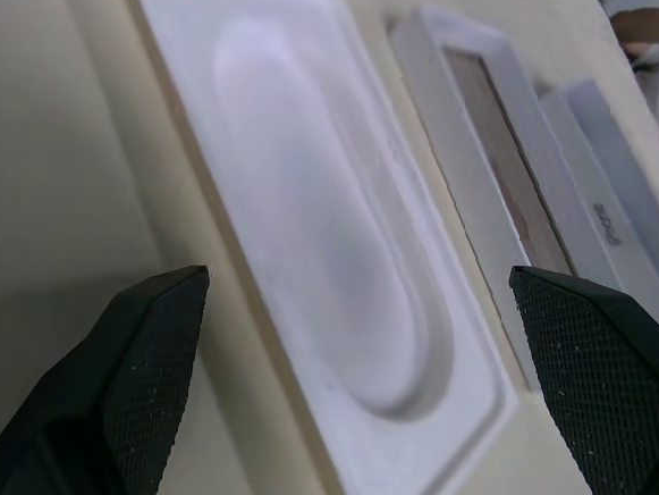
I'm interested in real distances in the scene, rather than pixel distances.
Between pixel [347, 209] and pixel [475, 228], what's the distance? No need to be exact.
They're about 8 cm apart.
Give me the range from the camera to pixel [76, 52]. No need to be exact.
Estimated at 11 cm.
How far away from the viewer does pixel [381, 355] sit? No need to be exact.
Looks like 14 cm.
